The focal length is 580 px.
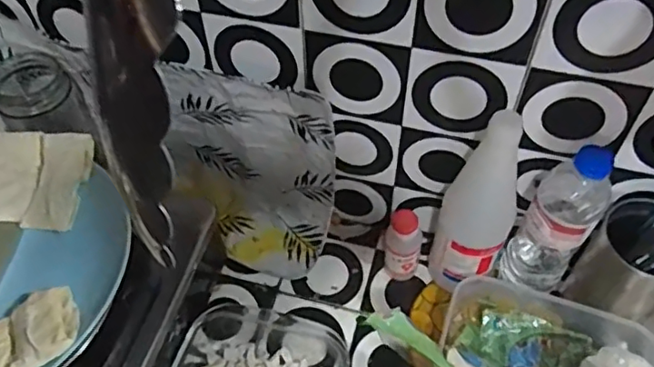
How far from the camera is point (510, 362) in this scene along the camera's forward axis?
59.0 centimetres

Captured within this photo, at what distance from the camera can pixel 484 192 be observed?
557 millimetres

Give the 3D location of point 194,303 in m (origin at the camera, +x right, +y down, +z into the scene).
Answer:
(-0.155, 0.141, 0.680)

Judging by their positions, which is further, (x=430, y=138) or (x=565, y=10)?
(x=430, y=138)

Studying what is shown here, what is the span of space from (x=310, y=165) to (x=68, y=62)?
0.952 ft

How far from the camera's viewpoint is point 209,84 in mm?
603

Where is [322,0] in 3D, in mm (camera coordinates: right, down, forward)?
(-4, -158, 501)

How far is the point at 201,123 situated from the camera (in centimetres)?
66.9

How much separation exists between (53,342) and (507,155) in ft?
1.33

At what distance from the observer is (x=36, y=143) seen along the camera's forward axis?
1.870 ft

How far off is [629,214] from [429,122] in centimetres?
21.3

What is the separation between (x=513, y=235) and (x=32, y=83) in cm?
57.5

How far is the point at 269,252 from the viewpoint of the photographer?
2.368 feet

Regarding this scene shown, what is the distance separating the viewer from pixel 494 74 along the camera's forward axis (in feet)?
1.67

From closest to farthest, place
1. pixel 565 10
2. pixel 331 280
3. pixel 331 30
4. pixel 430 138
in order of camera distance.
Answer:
pixel 565 10 → pixel 331 30 → pixel 430 138 → pixel 331 280

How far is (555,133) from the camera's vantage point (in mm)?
534

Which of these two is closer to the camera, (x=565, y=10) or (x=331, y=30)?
(x=565, y=10)

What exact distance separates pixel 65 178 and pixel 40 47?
0.599ft

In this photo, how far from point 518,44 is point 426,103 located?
0.11m

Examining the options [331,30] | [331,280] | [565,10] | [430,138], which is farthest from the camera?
[331,280]

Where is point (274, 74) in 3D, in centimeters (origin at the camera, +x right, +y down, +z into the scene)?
(-5.3, -11.1, 58.5)

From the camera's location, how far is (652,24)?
1.421 feet

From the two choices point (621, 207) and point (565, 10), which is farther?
point (621, 207)
